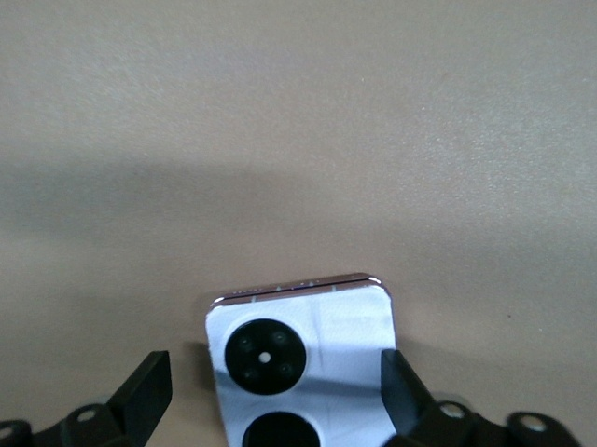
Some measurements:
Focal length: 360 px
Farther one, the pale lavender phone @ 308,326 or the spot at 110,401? The pale lavender phone @ 308,326
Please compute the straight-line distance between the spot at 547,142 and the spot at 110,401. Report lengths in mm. Around 185 mm
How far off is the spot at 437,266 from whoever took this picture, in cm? Around 15 cm
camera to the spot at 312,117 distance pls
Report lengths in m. Around 0.14 m
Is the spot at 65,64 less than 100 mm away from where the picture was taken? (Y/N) N
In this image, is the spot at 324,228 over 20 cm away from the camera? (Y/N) N
